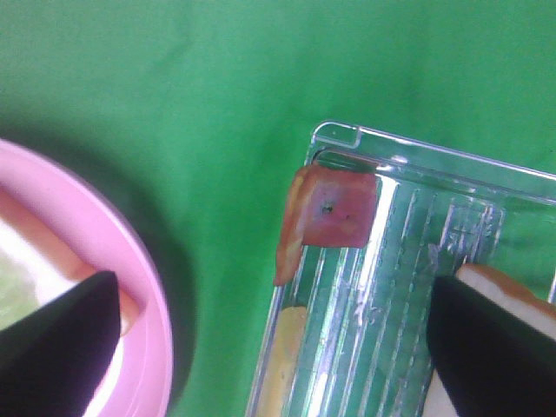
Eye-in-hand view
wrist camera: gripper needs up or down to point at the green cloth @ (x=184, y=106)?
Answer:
up
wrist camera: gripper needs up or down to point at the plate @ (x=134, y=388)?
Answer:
down
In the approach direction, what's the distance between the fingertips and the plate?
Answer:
7 centimetres
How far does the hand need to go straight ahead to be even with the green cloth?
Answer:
11 centimetres
